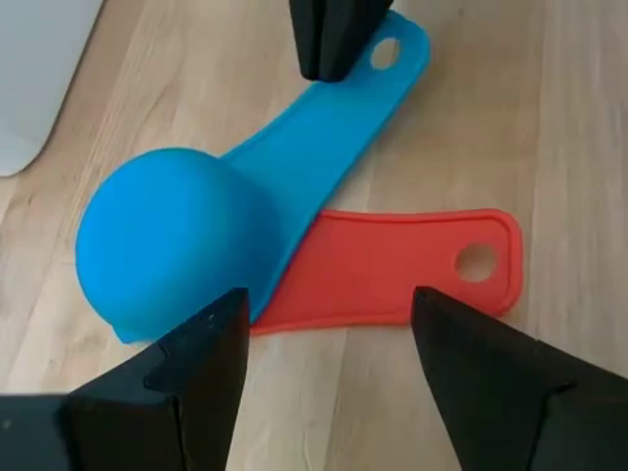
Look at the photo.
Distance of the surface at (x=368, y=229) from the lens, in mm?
139 mm.

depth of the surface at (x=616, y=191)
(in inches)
4.6 in.

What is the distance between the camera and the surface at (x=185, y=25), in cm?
21.2 cm.

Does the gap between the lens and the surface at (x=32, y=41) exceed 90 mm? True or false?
True.

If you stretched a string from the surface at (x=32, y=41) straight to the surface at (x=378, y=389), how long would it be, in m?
0.228 m.

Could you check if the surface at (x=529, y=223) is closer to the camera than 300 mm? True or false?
True.

